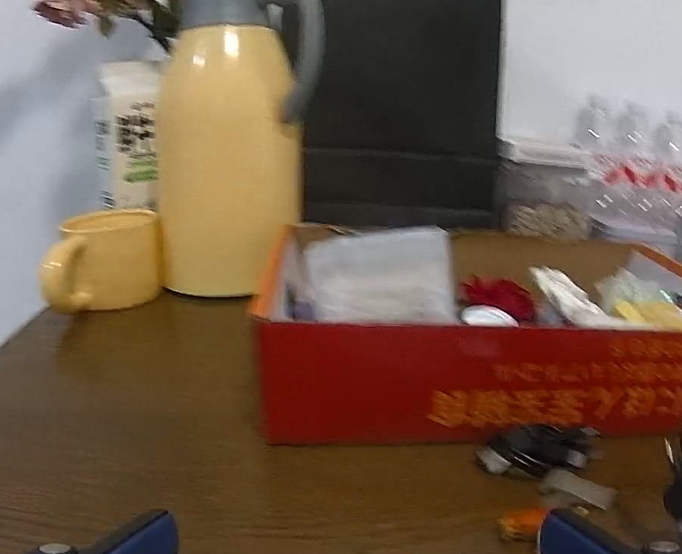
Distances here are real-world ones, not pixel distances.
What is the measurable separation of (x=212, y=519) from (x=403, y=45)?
1.783 ft

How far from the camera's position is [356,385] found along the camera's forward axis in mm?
276

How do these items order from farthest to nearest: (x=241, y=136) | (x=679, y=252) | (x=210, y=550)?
(x=679, y=252) > (x=241, y=136) > (x=210, y=550)

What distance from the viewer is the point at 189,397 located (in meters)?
0.34

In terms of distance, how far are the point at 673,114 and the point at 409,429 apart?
2.245 ft

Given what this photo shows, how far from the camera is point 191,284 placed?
51.9 centimetres

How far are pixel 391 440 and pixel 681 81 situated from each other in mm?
748

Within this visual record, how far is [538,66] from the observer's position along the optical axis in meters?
0.71

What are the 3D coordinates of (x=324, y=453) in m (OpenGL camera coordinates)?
(-0.009, -0.090, -0.284)

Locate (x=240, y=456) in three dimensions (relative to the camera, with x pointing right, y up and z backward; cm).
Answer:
(-5.3, -9.2, -28.1)

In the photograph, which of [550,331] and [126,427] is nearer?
[550,331]

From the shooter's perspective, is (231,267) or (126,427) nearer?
(126,427)

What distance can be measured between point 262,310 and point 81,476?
129 millimetres

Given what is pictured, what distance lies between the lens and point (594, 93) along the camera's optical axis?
72.1 centimetres

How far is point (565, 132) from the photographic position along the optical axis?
0.74 m

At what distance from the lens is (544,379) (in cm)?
27.8

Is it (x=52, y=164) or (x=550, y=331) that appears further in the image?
(x=52, y=164)

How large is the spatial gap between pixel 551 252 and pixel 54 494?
439mm

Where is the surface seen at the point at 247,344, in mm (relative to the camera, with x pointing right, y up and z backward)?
(-70, -49, -422)

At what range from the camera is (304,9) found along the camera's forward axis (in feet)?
1.50

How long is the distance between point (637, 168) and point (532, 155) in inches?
8.82

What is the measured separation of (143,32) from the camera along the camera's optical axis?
0.70 m

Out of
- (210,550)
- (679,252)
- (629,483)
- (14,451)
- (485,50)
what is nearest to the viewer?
(210,550)
